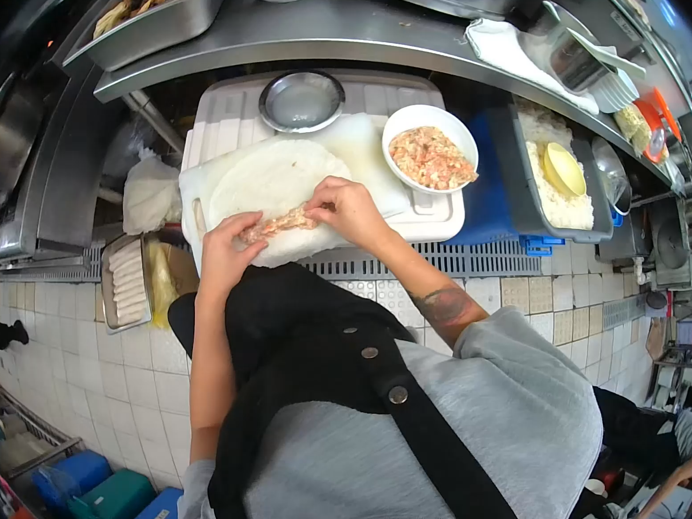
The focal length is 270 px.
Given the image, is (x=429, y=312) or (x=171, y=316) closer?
(x=429, y=312)

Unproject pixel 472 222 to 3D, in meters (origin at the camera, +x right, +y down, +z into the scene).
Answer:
(0.597, -0.178, 1.193)

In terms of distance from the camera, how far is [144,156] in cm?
66.2

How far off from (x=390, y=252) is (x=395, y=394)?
214 millimetres

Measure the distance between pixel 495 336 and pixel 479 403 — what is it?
0.310ft

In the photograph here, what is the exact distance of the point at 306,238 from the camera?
16.59 inches

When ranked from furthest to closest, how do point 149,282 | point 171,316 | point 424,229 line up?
point 149,282 > point 171,316 > point 424,229

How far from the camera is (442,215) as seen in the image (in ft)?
1.544

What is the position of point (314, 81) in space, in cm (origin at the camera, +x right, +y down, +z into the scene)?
(-6.1, -34.2, 44.4)

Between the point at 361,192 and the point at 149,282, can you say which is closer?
the point at 361,192

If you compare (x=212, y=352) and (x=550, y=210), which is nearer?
(x=212, y=352)

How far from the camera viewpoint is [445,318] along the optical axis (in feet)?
1.165

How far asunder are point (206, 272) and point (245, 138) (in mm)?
276

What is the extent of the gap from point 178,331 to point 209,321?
298mm

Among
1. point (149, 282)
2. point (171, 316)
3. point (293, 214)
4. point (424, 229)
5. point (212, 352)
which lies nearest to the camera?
point (212, 352)

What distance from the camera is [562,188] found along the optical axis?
0.489 m

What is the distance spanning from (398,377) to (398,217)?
1.045ft

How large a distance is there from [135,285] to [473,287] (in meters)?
1.369

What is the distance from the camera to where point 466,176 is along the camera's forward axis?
15.84 inches

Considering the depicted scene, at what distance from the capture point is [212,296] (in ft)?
1.081

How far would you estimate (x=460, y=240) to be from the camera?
1.181 meters

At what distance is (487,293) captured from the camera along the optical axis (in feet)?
3.890

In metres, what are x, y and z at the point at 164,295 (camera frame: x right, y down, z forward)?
(-0.554, 0.105, 0.697)
